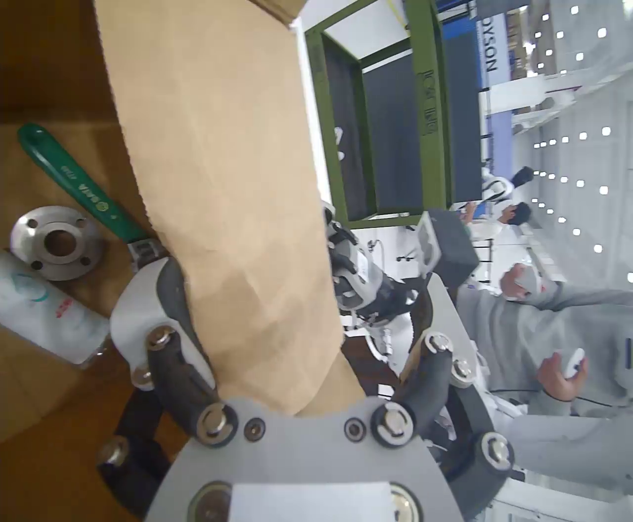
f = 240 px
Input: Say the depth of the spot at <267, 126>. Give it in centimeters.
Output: 12.7 centimeters
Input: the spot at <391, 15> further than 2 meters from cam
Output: Yes
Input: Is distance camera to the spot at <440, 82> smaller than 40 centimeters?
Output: No
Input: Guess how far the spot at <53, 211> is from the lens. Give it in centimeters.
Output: 16.5 centimeters
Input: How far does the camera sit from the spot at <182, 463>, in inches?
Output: 2.0 inches
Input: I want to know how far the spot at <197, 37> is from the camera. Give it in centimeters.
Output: 9.2 centimeters
